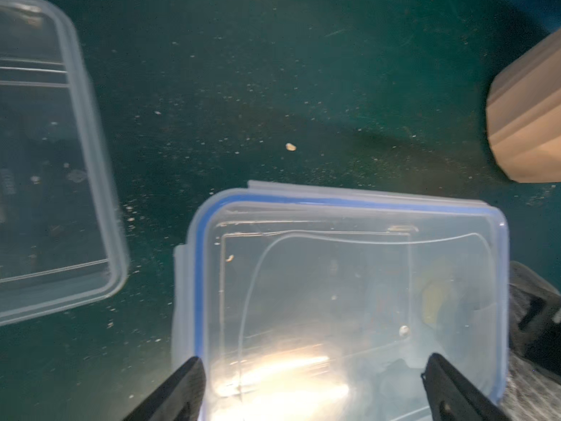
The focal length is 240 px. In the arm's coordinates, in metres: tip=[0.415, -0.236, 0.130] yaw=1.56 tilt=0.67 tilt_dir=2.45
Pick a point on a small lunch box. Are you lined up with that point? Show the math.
Small lunch box: pixel (40, 157)
Spot straight below the gripper: (251, 295)
Gap right in the image ~ -0.125 m
Gap up in the image ~ 0.090 m
Image right, in the arm's axes = (cos(yaw), sin(yaw)) = (cos(1.56), sin(1.56)) = (0.011, 1.000)
Image up, in the arm's axes = (-sin(yaw), cos(yaw)) = (-1.000, 0.011)
Move = gap right * image right + gap up * image up = -0.125 * (0.011, 1.000) + 0.090 * (-1.000, 0.011) = (-0.091, -0.124) m
Goal = tip + move = (0.415, -0.236) + (-0.091, -0.124) = (0.324, -0.360) m
Length of the move = sqrt((-0.091)**2 + (-0.124)**2) = 0.154 m
Lined up (within 0.02 m)? 0.154 >= 0.02, so no
